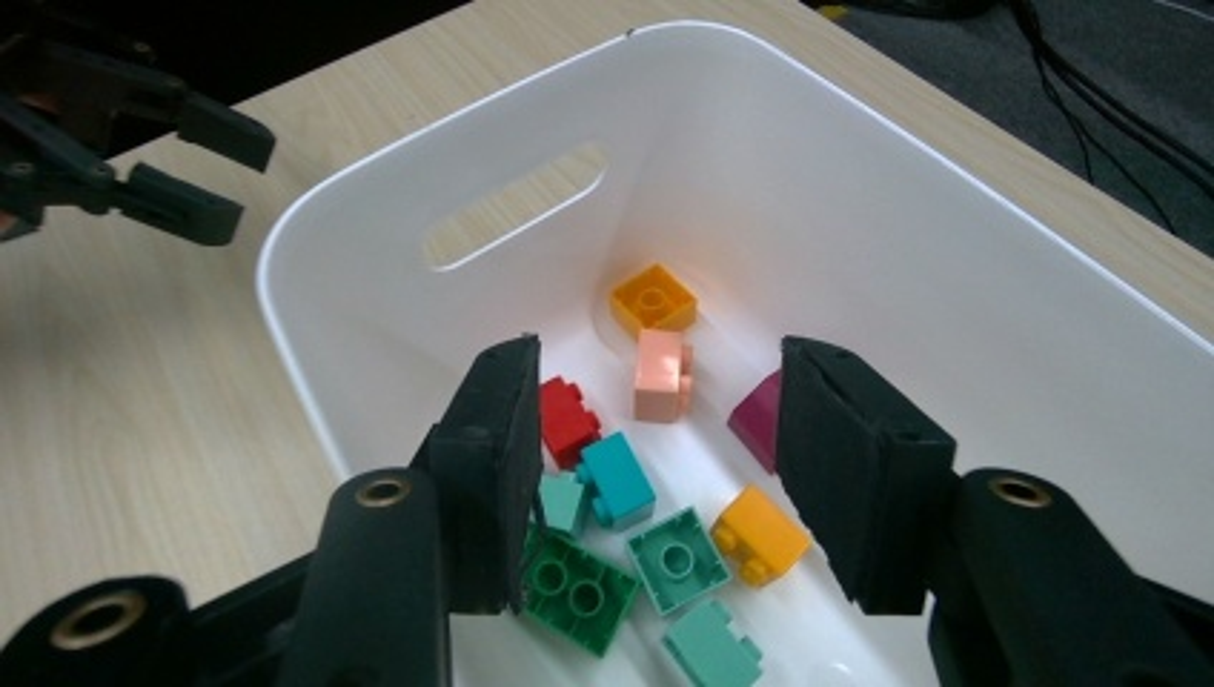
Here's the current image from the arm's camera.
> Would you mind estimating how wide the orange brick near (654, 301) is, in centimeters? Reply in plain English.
About 3.6 cm across.
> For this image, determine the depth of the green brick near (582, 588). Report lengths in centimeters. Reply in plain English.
Around 24.4 cm.
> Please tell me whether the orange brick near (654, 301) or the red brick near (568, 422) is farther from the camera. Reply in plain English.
Looks like the orange brick.
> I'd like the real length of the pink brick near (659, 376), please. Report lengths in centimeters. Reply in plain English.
My estimate is 4.3 cm.
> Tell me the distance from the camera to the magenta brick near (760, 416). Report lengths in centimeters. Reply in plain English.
About 27.2 cm.
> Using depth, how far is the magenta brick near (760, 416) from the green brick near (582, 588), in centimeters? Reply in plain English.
Estimated: 10.4 cm.
